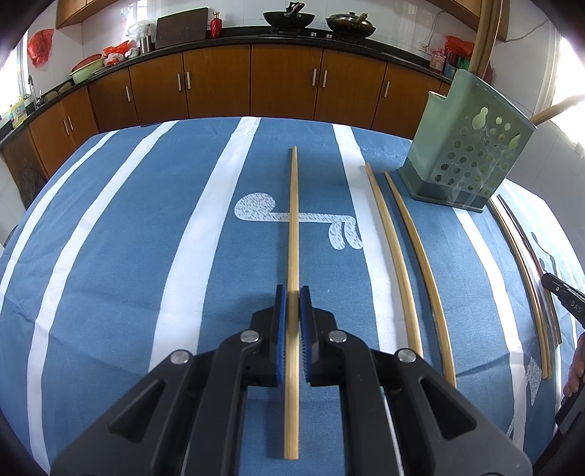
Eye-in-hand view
1. Which has the larger distance to the camera, the surface at <324, 168> or the surface at <105, 231>?
The surface at <324, 168>
2. Could you estimate how far the surface at <170, 150> is from the camera?
9.0 inches
3. I want to know how far the surface at <267, 171> is from the camera.
8.3 inches
